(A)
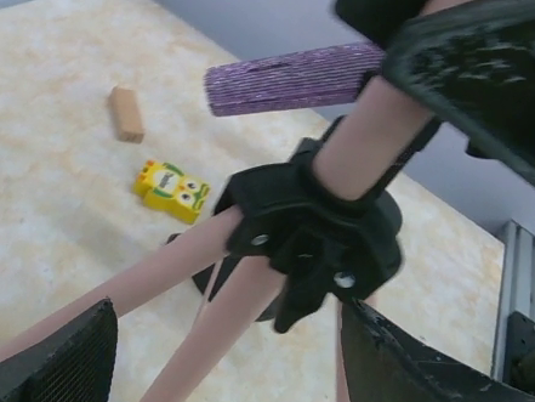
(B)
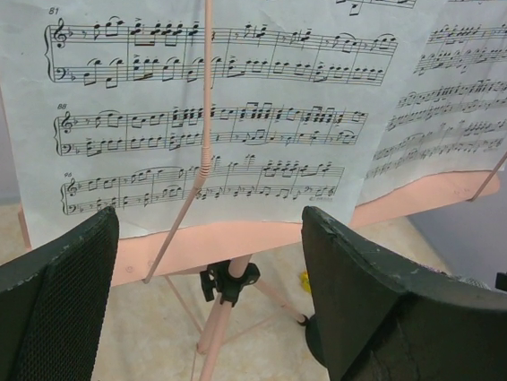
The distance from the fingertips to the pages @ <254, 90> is 8 cm.
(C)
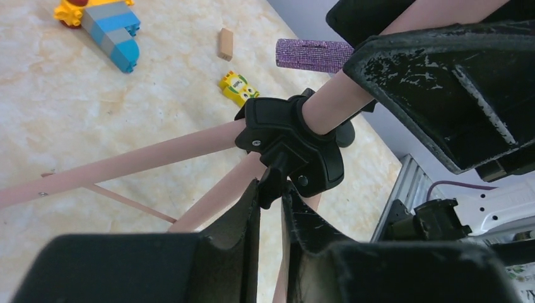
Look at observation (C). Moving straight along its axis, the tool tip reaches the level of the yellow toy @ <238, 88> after 33 cm.
